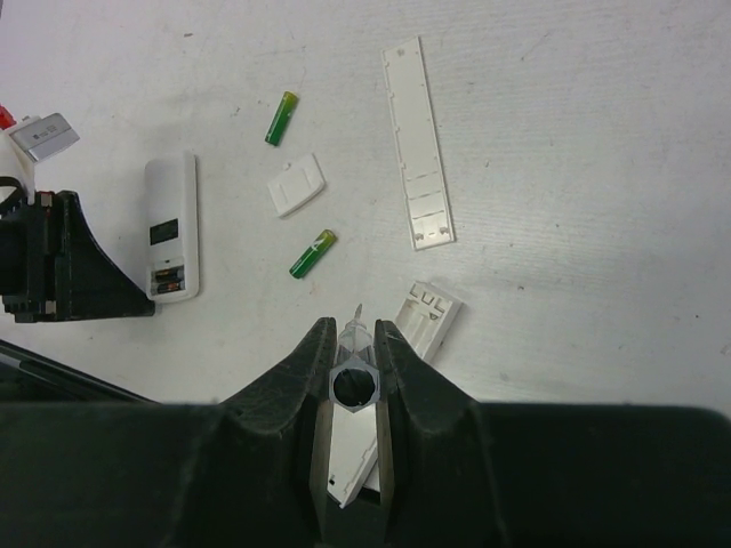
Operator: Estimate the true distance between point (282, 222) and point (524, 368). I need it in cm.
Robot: 20.5
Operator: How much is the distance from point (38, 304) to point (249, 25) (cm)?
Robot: 28.1
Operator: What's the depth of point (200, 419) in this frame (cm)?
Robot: 3.3
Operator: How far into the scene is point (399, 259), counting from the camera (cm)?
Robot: 30.3
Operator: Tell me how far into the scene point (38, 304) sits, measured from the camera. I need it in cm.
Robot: 31.6
